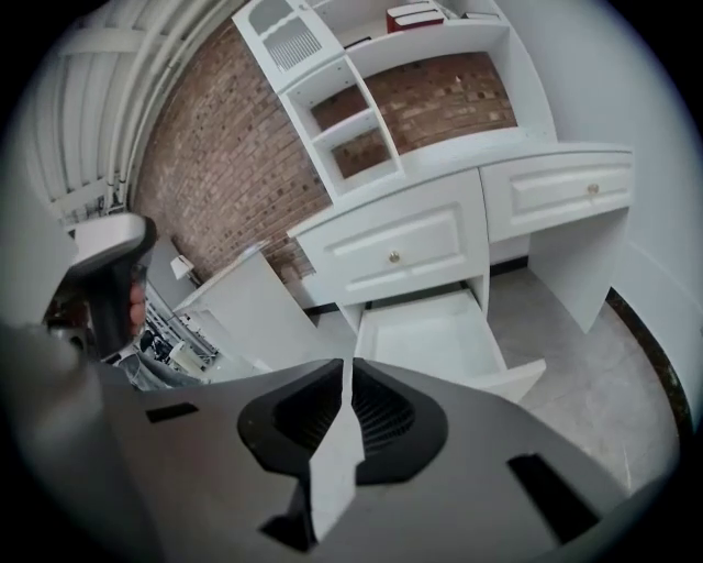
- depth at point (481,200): 23.9cm.
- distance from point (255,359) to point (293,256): 75.6cm.
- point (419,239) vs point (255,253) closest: Point (419,239).
